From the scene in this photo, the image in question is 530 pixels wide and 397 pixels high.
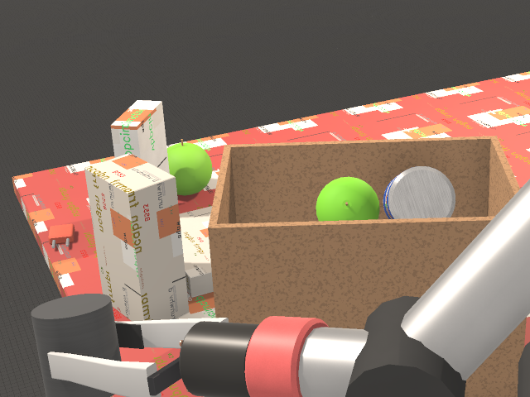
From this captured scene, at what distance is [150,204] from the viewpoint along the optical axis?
1108mm

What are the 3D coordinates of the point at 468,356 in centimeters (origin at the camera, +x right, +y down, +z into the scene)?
(13.2, 10.3, 64.1)

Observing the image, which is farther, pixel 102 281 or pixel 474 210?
pixel 102 281

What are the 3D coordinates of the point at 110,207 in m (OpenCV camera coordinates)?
(-0.178, 0.010, 1.131)

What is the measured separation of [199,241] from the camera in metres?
1.297

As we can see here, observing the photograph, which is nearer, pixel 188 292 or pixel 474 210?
pixel 474 210

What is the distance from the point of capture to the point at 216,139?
1692mm

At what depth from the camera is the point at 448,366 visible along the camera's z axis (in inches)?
25.14

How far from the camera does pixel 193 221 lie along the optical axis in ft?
4.437

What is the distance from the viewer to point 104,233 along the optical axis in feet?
3.830

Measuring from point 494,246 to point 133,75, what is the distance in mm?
3464

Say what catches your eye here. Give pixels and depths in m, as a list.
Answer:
- box (138,238): 1.113 m
- charger (61,234): 1.372 m

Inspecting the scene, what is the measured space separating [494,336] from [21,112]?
3.230 m

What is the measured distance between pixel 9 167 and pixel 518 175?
6.892 ft

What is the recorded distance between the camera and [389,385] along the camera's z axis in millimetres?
631

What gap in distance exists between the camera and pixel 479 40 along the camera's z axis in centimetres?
417.4

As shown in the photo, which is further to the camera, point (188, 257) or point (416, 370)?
point (188, 257)

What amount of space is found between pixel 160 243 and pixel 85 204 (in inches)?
15.11
